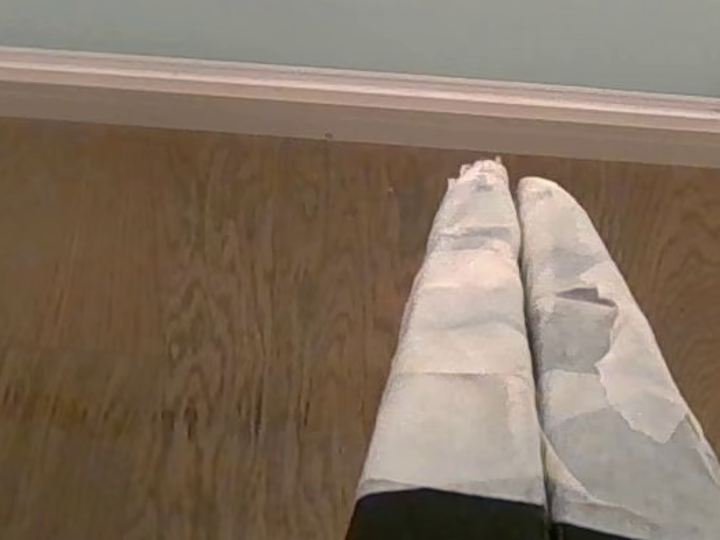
please estimate depth for the floor at (96, 371)
Report lengths in cm.
Answer:
Roughly 75.9 centimeters.
How far does the point at (604, 174) lie from the point of view of this shot? Report lengths in cm.
Answer:
Roughly 82.8 centimeters.
Depth of the point at (15, 460) from the viewer? Report lengths in cm.
Answer:
Roughly 73.1 centimeters.
